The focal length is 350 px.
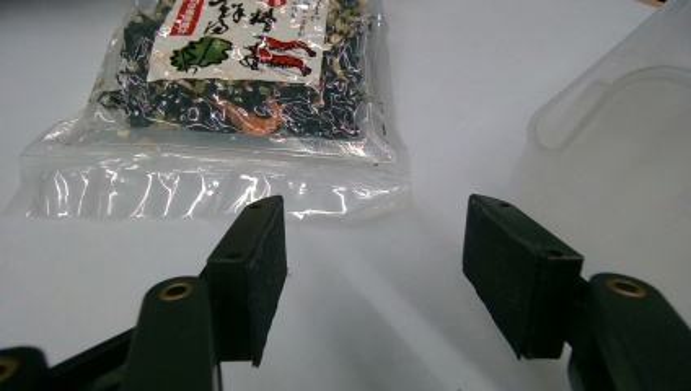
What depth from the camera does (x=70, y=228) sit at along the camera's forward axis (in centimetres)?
15.6

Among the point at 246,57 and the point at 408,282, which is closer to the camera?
the point at 408,282

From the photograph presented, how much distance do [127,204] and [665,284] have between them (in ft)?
0.78

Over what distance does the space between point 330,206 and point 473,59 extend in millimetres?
157

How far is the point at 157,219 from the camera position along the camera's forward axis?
0.16 meters

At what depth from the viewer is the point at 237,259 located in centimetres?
6.9

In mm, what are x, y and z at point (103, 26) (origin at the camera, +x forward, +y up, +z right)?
(259, 125, -178)

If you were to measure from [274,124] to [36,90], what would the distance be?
0.16 metres

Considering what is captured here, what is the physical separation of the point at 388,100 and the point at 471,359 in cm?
14.7

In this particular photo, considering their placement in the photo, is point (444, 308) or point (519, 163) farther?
point (519, 163)

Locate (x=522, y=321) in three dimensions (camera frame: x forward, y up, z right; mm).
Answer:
(73, -26, 37)

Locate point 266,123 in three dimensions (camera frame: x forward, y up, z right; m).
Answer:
(0.181, 0.038, -0.040)

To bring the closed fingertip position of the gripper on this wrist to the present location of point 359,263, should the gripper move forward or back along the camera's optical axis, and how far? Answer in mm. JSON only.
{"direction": "forward", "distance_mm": 35}

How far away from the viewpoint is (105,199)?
16.4 cm

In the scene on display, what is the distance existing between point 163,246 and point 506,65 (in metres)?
0.23

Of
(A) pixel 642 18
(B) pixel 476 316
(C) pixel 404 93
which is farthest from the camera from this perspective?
(A) pixel 642 18

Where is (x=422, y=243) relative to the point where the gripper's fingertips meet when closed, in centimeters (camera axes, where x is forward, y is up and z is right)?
(4.1, -1.2, 2.5)

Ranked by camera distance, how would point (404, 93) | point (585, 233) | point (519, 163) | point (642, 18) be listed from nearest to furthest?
point (585, 233), point (519, 163), point (404, 93), point (642, 18)

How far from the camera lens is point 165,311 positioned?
6.0 centimetres

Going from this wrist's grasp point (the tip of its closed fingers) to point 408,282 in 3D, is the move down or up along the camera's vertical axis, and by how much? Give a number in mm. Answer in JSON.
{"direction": "down", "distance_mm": 26}

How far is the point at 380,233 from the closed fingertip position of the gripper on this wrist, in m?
0.04

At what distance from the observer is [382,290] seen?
14.0 centimetres

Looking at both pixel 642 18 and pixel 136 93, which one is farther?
pixel 642 18

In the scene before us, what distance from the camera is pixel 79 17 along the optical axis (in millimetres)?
266

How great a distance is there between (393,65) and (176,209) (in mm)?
162

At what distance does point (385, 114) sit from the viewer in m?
0.20

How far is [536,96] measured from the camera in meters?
0.22
